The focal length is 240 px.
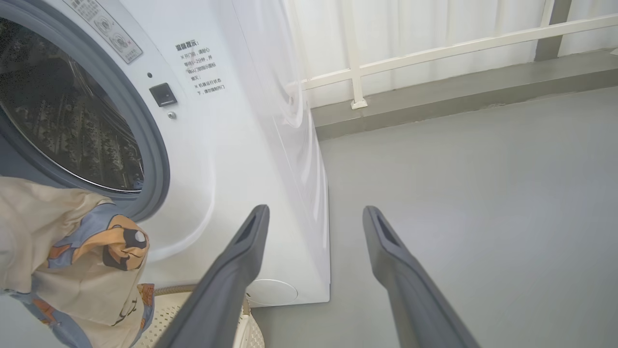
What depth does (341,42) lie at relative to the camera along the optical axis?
836mm

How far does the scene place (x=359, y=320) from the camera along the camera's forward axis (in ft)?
1.38

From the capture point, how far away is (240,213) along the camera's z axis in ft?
1.01

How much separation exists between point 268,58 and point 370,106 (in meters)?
0.74

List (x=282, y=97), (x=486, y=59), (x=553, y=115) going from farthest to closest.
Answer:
1. (x=486, y=59)
2. (x=553, y=115)
3. (x=282, y=97)

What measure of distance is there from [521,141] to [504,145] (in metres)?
0.05

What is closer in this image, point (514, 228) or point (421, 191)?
point (514, 228)

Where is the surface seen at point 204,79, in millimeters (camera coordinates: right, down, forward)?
(-93, -84, 210)

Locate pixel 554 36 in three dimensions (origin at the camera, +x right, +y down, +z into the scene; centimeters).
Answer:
(87.9, -48.5, 78.1)

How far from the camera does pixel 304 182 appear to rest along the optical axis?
0.39 metres

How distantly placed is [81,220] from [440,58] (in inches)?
41.19

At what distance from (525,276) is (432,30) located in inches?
31.43

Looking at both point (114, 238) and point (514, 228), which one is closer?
point (114, 238)

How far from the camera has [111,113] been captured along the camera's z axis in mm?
570

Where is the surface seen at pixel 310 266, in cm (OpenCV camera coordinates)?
(0.2, 14.7, 36.8)

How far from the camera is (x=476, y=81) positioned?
87.9 cm

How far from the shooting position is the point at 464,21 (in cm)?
78.9

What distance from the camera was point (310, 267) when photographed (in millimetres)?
370

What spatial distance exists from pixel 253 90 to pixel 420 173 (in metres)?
0.59

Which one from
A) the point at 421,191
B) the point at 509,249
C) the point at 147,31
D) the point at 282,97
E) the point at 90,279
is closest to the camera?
the point at 147,31

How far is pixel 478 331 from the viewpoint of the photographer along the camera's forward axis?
35.7 centimetres

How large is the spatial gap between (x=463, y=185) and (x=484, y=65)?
630 millimetres
